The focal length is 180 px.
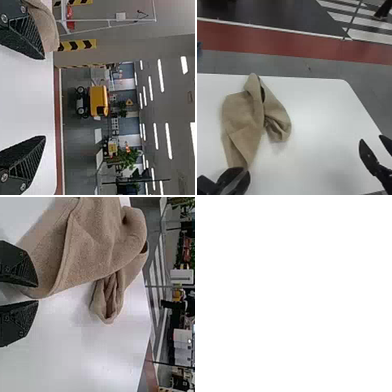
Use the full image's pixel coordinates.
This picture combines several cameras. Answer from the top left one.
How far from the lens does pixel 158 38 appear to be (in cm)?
225.2

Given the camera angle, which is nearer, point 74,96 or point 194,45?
point 194,45

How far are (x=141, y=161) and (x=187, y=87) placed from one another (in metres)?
9.338

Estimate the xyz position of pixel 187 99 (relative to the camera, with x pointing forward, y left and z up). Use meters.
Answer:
(4.155, -2.207, -0.050)

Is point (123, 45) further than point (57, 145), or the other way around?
point (57, 145)

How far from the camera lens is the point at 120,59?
9.602 feet

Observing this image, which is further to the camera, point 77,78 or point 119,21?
point 77,78

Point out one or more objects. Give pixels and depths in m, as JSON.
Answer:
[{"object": "towel", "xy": [44, 24], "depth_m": 0.516}]

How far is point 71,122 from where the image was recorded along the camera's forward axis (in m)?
3.930

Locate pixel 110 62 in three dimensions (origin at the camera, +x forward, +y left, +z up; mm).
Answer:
(2988, -233, 601)

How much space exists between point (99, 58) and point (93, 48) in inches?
16.01

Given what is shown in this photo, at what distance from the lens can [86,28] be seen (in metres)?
2.363

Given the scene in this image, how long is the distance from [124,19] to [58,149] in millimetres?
2234

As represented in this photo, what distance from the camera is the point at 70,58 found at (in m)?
2.753

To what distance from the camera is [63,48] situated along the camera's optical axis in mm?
2437

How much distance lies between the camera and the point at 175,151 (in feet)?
18.219

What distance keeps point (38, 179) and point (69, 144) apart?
3.181 m

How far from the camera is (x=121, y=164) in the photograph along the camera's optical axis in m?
8.542
